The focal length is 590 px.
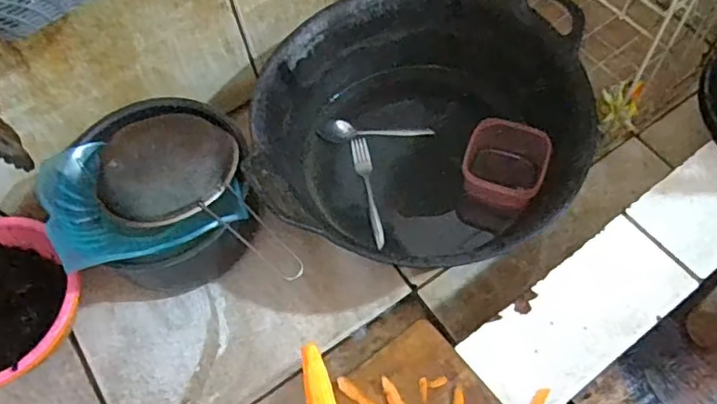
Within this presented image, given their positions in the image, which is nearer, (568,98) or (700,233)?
(700,233)

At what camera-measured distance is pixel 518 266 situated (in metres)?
0.772

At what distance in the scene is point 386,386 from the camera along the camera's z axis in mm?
551

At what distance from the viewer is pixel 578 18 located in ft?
2.330

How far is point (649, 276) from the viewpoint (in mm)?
606

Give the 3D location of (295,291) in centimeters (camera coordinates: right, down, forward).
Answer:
(-8.5, 11.9, 78.3)

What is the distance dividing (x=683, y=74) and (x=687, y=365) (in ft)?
1.326

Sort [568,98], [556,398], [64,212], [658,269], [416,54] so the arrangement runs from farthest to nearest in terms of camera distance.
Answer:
[416,54] > [568,98] > [64,212] > [658,269] > [556,398]

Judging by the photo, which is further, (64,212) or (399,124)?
(399,124)

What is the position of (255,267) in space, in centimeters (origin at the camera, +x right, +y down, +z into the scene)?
(-14.1, 8.9, 79.8)

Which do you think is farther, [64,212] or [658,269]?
[64,212]

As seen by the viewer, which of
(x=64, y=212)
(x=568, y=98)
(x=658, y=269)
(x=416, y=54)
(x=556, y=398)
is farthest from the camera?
(x=416, y=54)

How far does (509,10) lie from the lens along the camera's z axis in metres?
0.766

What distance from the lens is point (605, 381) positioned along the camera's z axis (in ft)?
2.593

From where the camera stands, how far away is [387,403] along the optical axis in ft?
1.791

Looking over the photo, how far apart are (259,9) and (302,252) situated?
337 mm

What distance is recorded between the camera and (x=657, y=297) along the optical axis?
0.594 m

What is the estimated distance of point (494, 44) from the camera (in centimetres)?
79.6

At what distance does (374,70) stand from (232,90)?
0.219 meters

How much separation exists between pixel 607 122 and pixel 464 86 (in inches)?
7.78

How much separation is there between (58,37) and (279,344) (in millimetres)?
444

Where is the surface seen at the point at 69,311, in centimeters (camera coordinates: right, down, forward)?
(-35.0, 13.3, 71.0)

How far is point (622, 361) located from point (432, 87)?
461 mm
